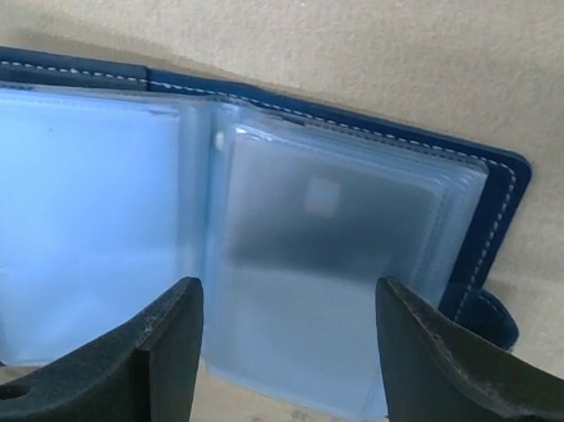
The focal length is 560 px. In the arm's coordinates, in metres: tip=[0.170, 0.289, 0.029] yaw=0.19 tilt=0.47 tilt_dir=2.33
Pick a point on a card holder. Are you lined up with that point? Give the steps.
Card holder: at (134, 178)
Going straight down, the gripper lands at: (297, 269)
Gap right in the picture ~ -0.042 m
Gap up in the picture ~ 0.026 m
Picture right, in the arm's axes = (cos(yaw), sin(yaw)) = (cos(0.19), sin(0.19)) = (0.982, 0.189)
Picture up, in the arm's axes = (-sin(yaw), cos(yaw)) = (-0.189, 0.982)
Move = gap right * picture right + gap up * picture up = -0.042 * (0.982, 0.189) + 0.026 * (-0.189, 0.982) = (-0.046, 0.018) m
Target = tip + move = (0.170, 0.289) + (-0.046, 0.018) = (0.124, 0.307) m
Distance to move = sqrt((-0.046)**2 + 0.018**2) = 0.049 m
Lined up (within 0.02 m)? 0.049 >= 0.02, so no
